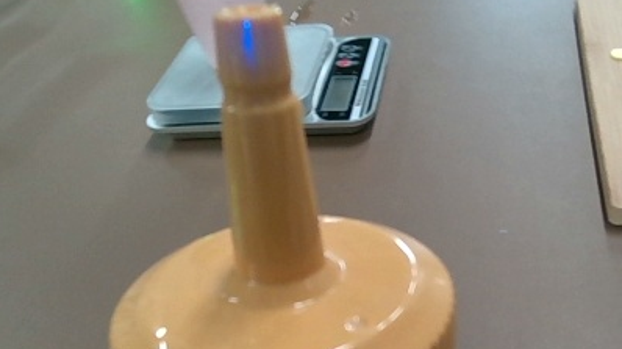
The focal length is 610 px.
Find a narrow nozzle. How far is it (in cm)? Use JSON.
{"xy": [272, 196], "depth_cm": 8.2}
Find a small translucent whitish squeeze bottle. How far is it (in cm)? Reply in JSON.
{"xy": [283, 348], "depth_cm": 7.8}
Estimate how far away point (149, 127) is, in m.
0.557
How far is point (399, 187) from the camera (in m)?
0.456
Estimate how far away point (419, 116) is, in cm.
51.6
